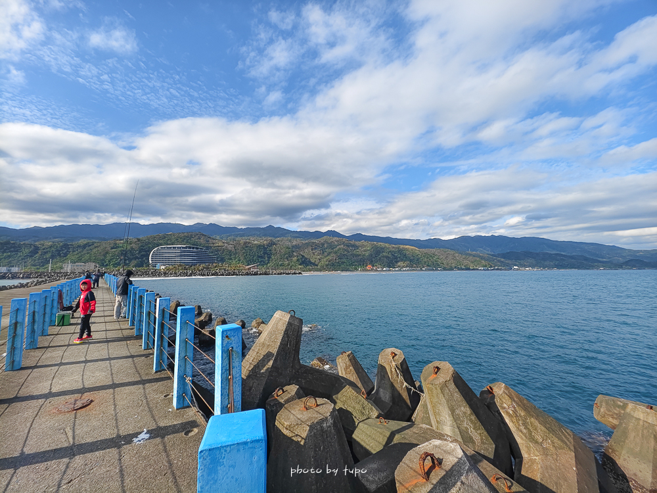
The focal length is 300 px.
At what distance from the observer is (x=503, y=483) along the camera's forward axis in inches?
154

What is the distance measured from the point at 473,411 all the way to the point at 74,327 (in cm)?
1391

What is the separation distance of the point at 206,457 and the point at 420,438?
437 cm

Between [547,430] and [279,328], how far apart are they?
528cm

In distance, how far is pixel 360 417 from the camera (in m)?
5.86

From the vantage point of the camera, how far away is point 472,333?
22875 millimetres

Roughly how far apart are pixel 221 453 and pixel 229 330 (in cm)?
159

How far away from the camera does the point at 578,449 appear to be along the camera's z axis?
5031mm

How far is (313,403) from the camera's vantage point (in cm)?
418

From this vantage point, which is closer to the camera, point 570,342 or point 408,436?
point 408,436

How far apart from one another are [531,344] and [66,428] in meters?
24.1

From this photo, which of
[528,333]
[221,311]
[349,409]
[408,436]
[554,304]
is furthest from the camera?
[554,304]

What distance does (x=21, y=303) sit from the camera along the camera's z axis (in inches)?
256

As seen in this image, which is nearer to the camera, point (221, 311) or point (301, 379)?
point (301, 379)

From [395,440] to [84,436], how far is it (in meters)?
4.50

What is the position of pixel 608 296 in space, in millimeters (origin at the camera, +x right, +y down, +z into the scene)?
(49288, 8746, 52781)

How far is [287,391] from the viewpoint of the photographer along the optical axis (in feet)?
15.9

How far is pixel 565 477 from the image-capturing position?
4.63 metres

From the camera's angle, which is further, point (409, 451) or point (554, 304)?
point (554, 304)

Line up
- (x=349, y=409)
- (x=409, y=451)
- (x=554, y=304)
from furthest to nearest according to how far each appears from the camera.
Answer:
(x=554, y=304), (x=349, y=409), (x=409, y=451)

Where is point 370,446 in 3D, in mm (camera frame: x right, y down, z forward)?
(717, 3427, 5145)

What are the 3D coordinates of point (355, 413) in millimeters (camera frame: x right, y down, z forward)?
(542, 3312, 5953)

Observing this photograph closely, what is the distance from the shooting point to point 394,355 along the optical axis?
333 inches
